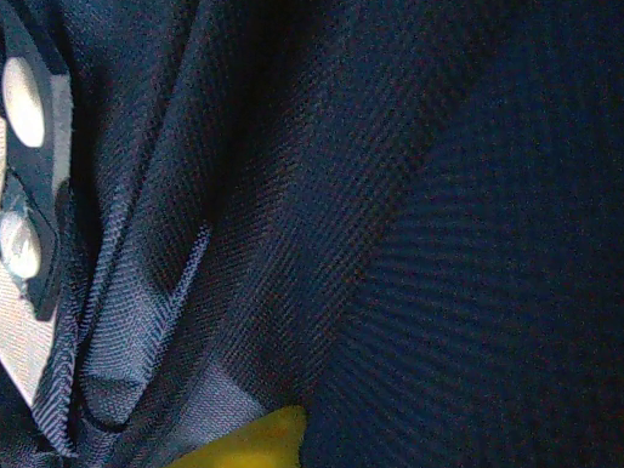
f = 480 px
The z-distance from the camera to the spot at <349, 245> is 2.9 inches.
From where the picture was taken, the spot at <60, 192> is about 3.6 inches away.
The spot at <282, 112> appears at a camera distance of 3.3 inches.
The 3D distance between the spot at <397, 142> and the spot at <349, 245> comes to 0.7 inches.
